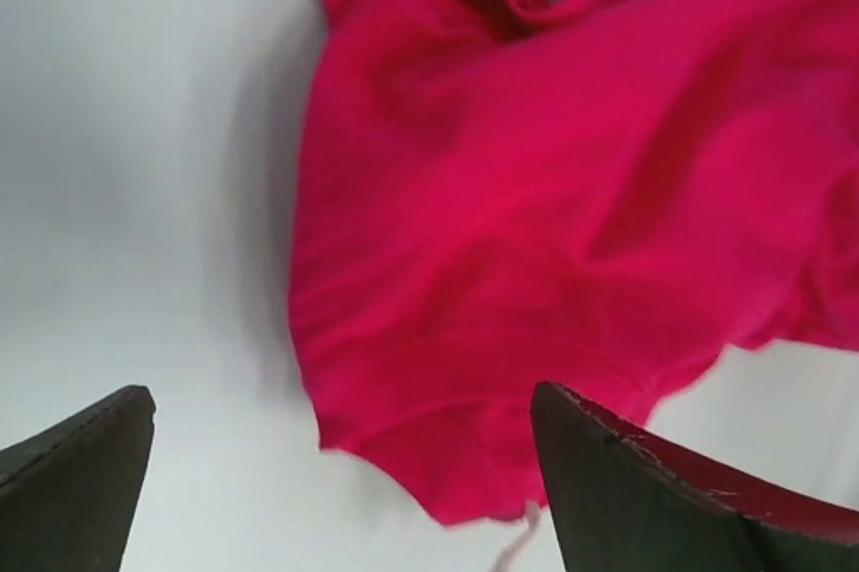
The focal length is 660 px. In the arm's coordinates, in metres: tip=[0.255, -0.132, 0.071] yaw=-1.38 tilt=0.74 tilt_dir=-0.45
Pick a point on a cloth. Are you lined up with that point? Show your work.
Cloth: at (594, 188)
Going straight down, the gripper lands at: (251, 330)
Offset right in the image ≈ 0.104 m
Offset up in the image ≈ 0.039 m
Image right, in the arm's axes = (cos(yaw), sin(yaw)) = (cos(-1.38), sin(-1.38)) = (0.190, -0.982)
Image up, in the arm's axes = (-sin(yaw), cos(yaw)) = (0.982, 0.190)
Move = offset right × image right + offset up × image up = 0.104 × (0.190, -0.982) + 0.039 × (0.982, 0.190) = (0.058, -0.095) m
New position = tip + move = (0.255, -0.132) + (0.058, -0.095) = (0.313, -0.227) m
Length of the move = √(0.058² + (-0.095)²) = 0.111 m
Lined up (within 0.02 m)? 0.111 ≥ 0.02, so no
